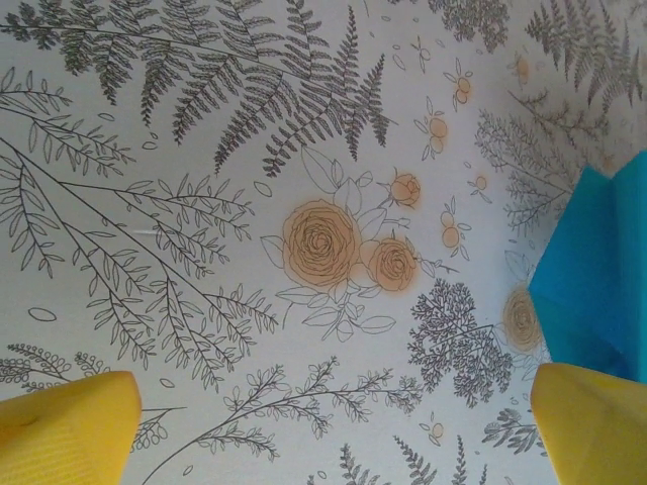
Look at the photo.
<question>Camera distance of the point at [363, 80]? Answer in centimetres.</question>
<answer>About 19.8 centimeters.</answer>
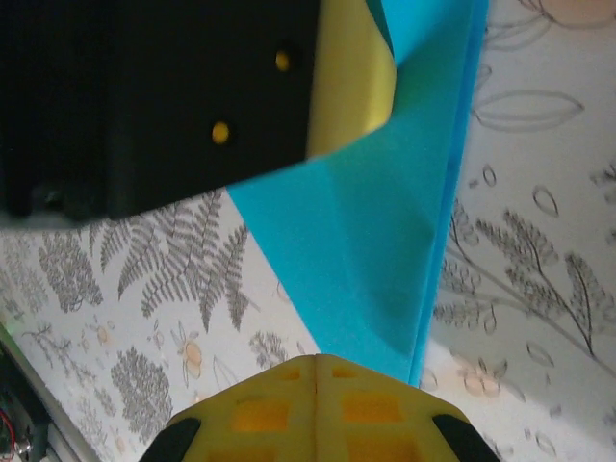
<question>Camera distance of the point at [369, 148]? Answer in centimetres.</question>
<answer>About 10.4 centimeters.</answer>
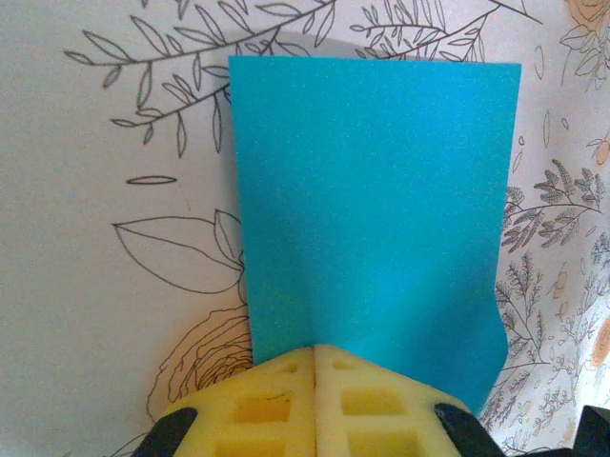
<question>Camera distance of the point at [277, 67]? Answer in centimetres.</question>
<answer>About 6.8 centimeters.</answer>
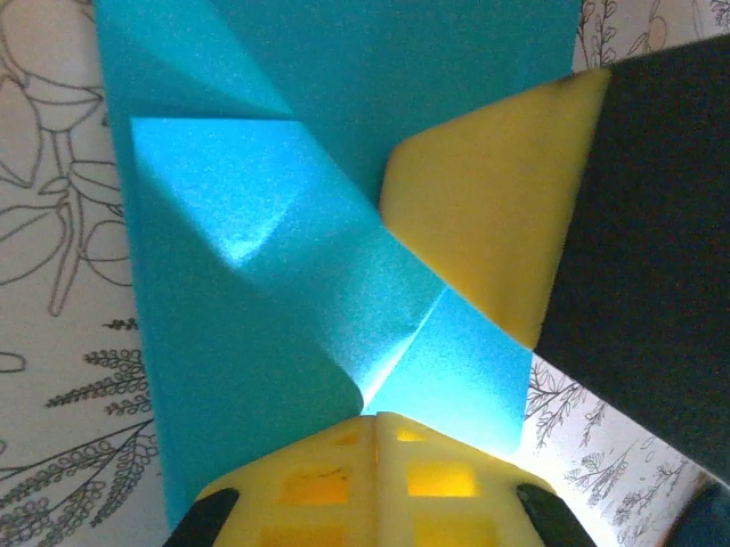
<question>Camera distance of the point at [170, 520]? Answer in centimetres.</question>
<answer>About 7.9 centimeters.</answer>
